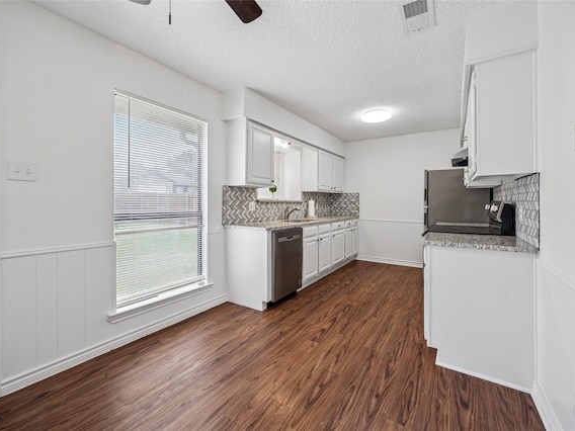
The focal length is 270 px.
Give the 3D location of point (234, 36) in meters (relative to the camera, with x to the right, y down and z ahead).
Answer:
(-0.41, -1.38, 2.08)

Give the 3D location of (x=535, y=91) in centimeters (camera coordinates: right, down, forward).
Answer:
(145, -73, 152)

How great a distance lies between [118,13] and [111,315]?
2.19 metres

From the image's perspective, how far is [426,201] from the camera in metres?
4.08

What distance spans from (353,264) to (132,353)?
3.87 meters

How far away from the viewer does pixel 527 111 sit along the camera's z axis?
1552 millimetres

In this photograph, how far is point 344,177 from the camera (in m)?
5.63

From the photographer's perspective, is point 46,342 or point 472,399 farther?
point 46,342

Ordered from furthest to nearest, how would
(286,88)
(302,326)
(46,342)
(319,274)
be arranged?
1. (319,274)
2. (286,88)
3. (302,326)
4. (46,342)

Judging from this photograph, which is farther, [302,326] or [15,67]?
[302,326]

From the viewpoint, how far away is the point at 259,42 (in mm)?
2155

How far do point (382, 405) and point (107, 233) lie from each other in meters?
2.27

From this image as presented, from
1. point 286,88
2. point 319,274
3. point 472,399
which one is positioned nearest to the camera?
point 472,399

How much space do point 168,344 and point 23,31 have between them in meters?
2.37

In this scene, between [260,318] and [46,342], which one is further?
[260,318]

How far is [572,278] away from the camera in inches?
42.6

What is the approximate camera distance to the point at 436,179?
3.77 metres

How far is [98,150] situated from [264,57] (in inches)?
61.4

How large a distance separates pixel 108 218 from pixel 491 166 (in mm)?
2777

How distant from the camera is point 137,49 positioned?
2.27 meters

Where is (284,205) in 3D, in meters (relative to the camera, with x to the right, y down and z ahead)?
(-0.04, -0.16, 4.38)

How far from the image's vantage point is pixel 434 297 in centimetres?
187

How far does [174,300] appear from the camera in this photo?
261 cm
